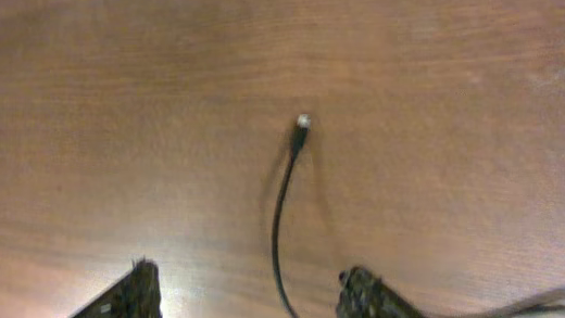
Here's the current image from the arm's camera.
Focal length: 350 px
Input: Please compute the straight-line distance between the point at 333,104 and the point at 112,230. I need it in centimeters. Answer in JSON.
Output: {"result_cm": 24.7}
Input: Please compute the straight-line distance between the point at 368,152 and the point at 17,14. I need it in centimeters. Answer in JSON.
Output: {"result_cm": 43.2}
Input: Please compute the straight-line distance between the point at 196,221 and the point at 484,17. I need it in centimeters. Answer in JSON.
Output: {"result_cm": 25.6}
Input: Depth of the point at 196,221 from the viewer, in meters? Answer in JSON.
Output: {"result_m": 0.303}
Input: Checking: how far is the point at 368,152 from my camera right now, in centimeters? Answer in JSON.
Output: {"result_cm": 24.9}
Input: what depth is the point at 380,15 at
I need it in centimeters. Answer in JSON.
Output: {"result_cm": 24.3}
